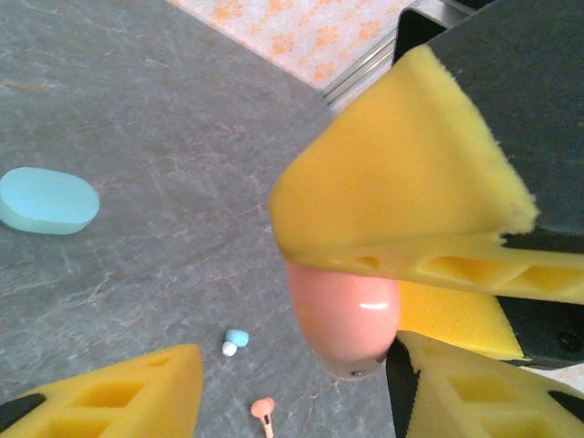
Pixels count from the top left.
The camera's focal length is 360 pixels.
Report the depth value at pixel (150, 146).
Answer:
approx. 35.7 cm
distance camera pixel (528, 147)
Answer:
approx. 4.9 cm
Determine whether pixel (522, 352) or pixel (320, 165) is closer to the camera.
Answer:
pixel (320, 165)
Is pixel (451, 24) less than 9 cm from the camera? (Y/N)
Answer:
N
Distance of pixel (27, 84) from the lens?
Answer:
approx. 29.1 cm
